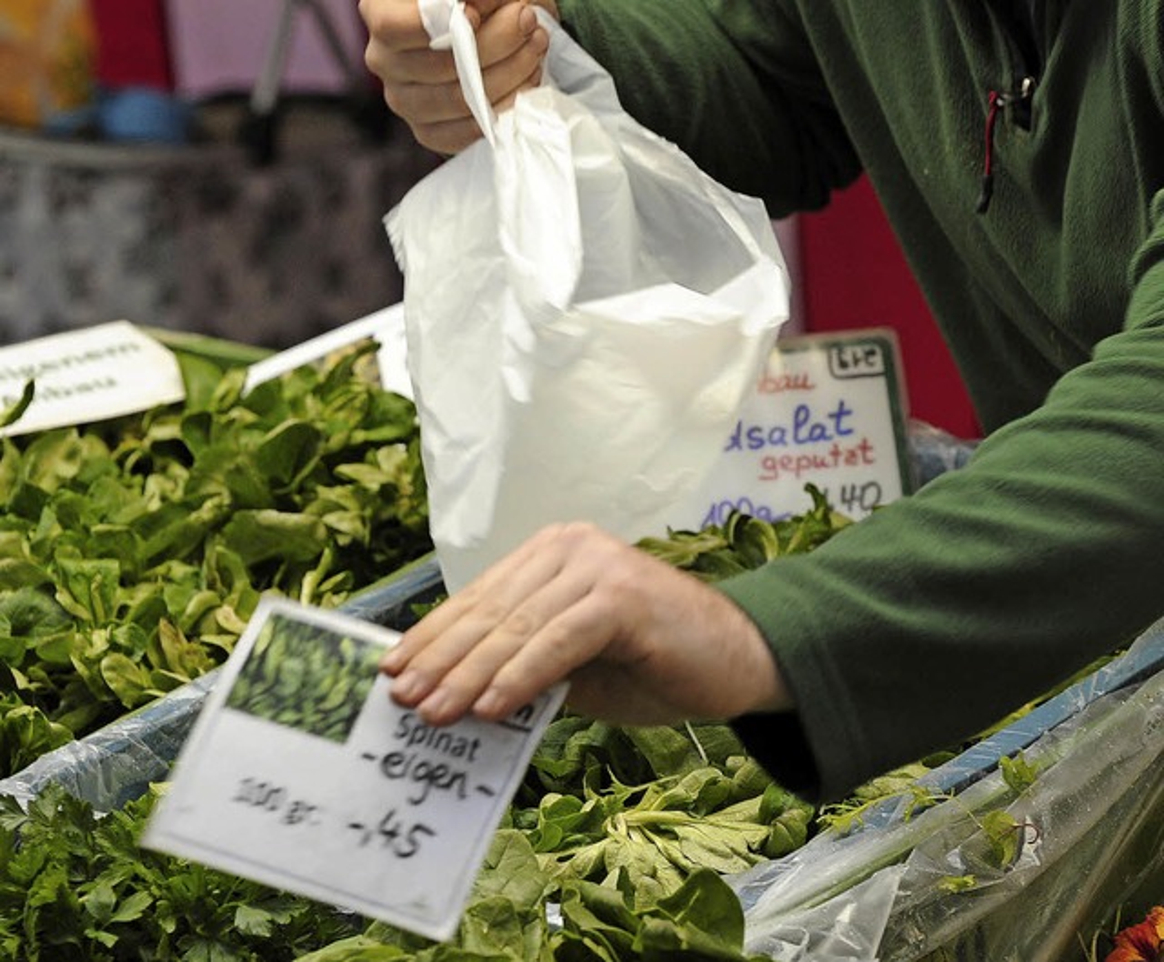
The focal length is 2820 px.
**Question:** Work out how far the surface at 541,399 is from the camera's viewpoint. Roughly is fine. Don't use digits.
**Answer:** five feet

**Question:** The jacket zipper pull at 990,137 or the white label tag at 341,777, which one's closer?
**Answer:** the white label tag

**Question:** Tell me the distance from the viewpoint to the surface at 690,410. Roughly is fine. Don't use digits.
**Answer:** five feet

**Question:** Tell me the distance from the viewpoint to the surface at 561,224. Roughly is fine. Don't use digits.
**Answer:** five feet

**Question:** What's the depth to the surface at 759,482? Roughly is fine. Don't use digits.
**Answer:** seven feet

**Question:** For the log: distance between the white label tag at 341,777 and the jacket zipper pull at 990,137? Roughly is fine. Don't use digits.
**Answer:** two feet

